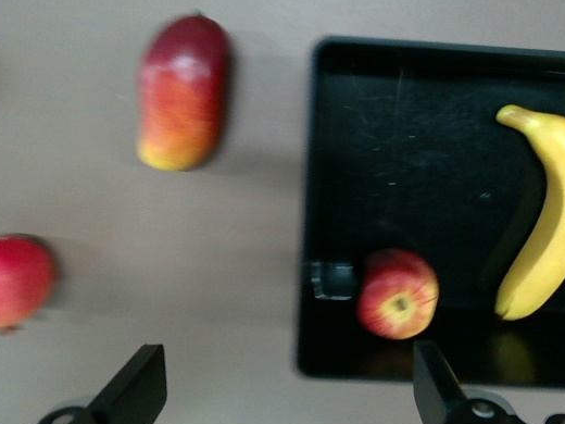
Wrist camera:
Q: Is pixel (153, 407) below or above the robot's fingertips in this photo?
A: below
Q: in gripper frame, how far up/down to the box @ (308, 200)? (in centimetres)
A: up: 4.6 cm
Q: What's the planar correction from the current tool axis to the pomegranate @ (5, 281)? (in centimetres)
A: left: 24.2 cm and down: 2.4 cm
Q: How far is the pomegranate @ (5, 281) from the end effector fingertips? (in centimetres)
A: 29.6 cm
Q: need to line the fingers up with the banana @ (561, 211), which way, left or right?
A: right
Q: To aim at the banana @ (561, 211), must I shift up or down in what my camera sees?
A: up
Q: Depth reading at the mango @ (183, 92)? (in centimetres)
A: 29.7 cm
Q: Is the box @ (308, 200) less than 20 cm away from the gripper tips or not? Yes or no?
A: yes
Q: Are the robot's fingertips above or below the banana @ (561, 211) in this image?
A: below
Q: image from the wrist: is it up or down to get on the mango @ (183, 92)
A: up
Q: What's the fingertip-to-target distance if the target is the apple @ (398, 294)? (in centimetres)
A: 18.8 cm
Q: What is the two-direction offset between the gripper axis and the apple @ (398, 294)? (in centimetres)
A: right: 7.4 cm and down: 3.3 cm
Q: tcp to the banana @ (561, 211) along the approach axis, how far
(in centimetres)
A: 18.4 cm
